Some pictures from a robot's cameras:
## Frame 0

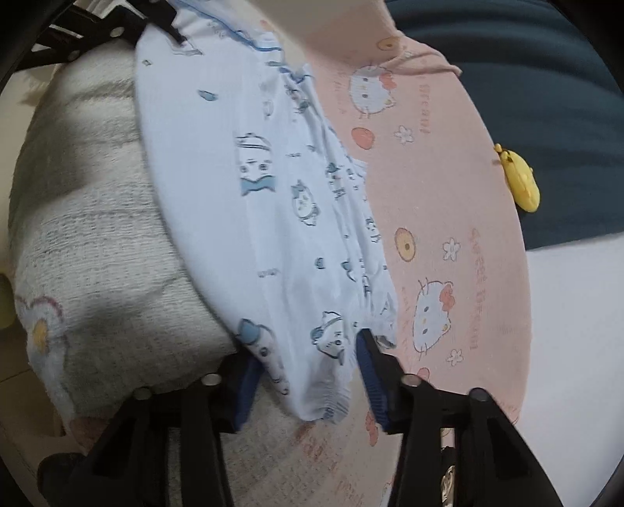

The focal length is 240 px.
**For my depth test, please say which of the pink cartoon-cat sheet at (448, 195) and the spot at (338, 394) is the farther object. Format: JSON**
{"answer": "pink cartoon-cat sheet at (448, 195)"}

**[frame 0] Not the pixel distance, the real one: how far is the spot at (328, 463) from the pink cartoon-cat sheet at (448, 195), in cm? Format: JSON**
{"answer_cm": 62}

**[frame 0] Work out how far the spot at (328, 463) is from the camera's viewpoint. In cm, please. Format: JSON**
{"answer_cm": 15}

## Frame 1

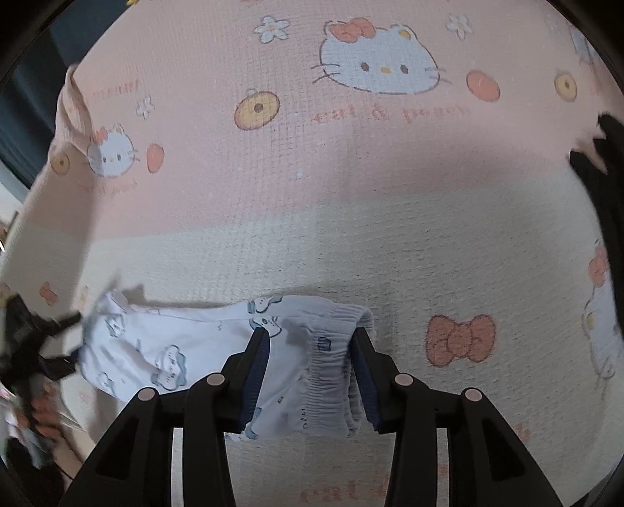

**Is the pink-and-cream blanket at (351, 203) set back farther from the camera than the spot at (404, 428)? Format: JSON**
{"answer": true}

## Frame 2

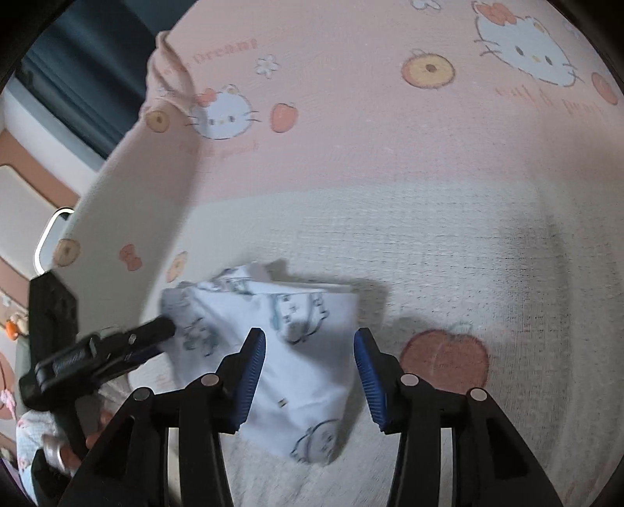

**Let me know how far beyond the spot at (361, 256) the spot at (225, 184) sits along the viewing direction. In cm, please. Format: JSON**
{"answer_cm": 17}

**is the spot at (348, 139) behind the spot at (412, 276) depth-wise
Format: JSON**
{"answer": true}

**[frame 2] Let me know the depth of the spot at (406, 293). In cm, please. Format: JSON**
{"answer_cm": 15}

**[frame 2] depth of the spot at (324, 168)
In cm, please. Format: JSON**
{"answer_cm": 25}

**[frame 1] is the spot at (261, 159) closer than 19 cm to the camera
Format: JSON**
{"answer": false}

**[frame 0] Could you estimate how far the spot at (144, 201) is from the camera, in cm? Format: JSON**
{"answer_cm": 8}

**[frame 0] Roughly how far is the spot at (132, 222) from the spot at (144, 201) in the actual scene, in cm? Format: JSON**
{"answer_cm": 1}

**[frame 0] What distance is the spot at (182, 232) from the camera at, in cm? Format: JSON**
{"answer_cm": 9}

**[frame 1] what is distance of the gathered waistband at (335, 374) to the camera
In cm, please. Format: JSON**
{"answer_cm": 11}

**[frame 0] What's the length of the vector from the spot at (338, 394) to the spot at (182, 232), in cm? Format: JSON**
{"answer_cm": 15}

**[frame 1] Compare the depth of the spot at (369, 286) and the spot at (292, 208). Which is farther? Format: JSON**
{"answer": "spot at (292, 208)"}

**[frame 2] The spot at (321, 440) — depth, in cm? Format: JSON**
{"answer_cm": 12}

